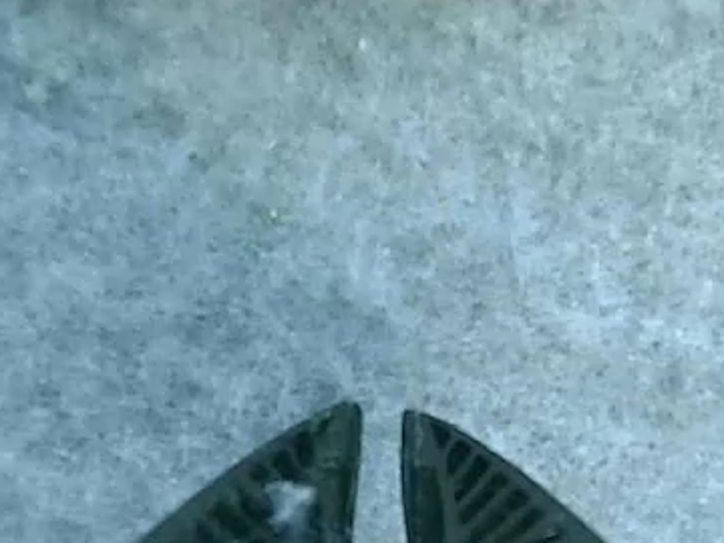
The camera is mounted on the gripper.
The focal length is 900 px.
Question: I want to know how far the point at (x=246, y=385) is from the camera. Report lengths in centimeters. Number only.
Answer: 13.3

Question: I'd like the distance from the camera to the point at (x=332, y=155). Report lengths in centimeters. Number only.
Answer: 13.7

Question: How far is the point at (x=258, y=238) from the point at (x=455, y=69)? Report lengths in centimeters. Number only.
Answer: 3.9

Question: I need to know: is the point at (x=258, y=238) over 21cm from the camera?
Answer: no

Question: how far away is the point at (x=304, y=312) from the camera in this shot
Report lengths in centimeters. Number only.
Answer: 13.4

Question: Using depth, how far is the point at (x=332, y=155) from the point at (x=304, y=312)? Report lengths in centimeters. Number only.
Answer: 2.4

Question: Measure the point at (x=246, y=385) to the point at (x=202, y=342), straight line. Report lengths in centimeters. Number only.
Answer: 0.9

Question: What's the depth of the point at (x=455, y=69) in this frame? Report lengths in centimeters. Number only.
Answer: 13.8

